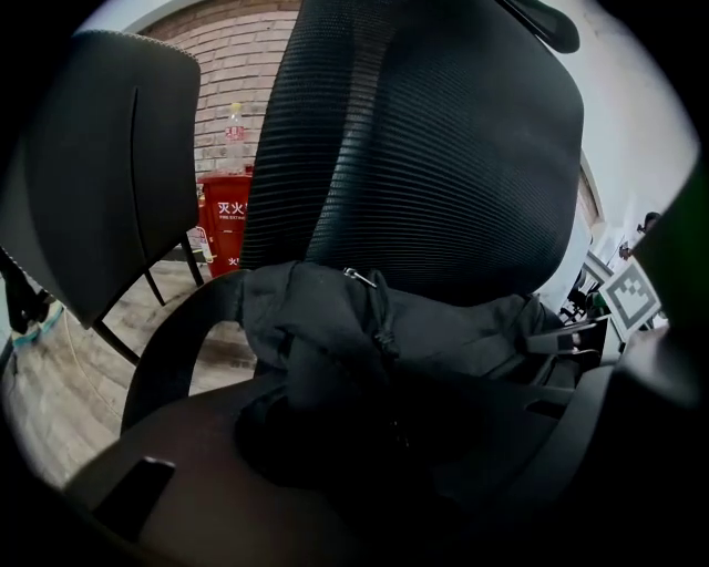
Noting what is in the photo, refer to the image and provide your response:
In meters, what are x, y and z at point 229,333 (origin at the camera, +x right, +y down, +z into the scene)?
(-0.475, 0.201, 0.540)

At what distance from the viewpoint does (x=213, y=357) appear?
1.501 ft

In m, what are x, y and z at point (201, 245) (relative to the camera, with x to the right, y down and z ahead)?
(-0.692, -0.165, 0.592)

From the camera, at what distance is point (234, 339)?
1.739 ft

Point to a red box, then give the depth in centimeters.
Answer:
(224, 223), 51.4 centimeters

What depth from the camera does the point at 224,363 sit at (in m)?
0.454

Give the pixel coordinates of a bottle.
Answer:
(234, 123)

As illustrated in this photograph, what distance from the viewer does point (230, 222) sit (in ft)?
1.689

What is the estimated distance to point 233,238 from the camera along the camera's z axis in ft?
1.831

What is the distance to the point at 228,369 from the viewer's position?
17.53 inches

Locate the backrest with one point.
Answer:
(443, 145)

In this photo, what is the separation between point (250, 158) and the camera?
0.529m

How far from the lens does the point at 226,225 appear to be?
0.521 m
